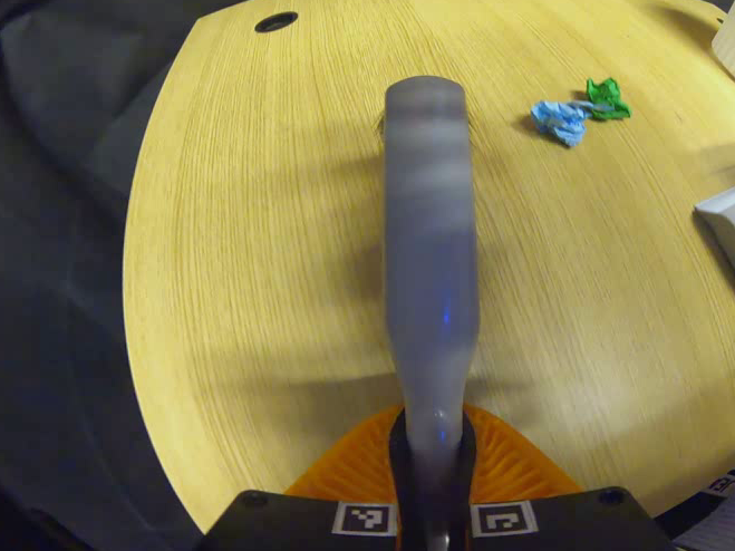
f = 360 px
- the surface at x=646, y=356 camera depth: 7.0 in
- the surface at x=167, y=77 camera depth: 13.0 in
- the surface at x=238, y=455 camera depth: 8.0 in
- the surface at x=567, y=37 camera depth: 10.3 in
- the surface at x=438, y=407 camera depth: 4.2 in
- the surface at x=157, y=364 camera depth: 9.0 in
